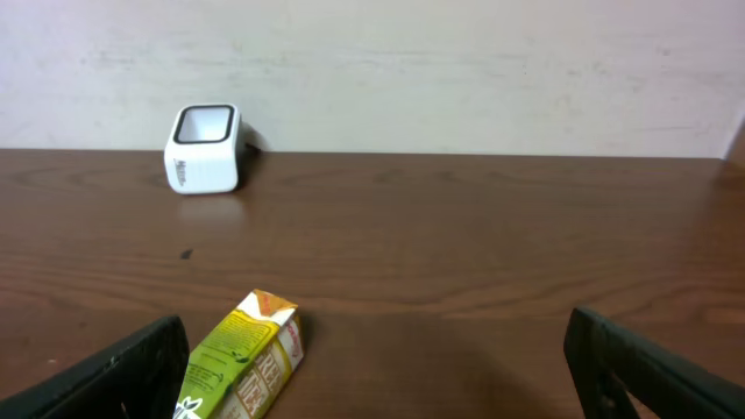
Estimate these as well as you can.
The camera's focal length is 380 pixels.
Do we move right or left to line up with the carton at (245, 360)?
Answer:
left
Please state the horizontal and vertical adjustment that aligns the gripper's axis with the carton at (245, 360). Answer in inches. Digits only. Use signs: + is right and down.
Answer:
(-2.8, 3.7)
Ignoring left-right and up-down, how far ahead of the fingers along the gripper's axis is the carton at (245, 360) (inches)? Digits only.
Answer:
3.3
